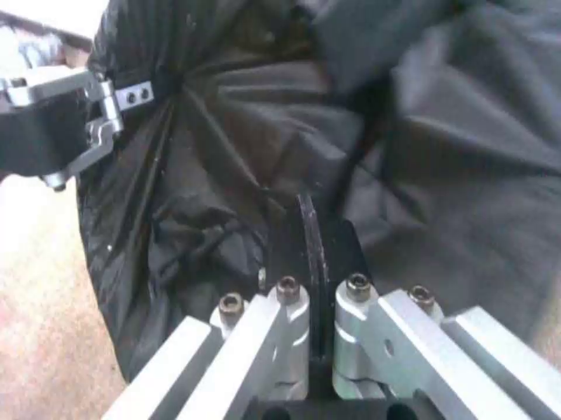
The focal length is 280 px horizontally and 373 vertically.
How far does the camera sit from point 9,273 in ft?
2.127

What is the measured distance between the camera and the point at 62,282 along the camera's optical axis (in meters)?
0.615

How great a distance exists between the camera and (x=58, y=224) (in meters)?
0.687

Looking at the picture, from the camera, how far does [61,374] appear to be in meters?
0.527

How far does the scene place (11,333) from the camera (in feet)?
1.913

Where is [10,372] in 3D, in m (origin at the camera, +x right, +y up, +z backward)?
(-0.531, -0.236, -0.546)

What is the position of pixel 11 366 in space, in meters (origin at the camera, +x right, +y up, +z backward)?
(-0.534, -0.230, -0.552)

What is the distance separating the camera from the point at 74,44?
105.0 cm

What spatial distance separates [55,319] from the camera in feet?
1.900

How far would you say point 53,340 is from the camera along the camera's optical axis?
560mm
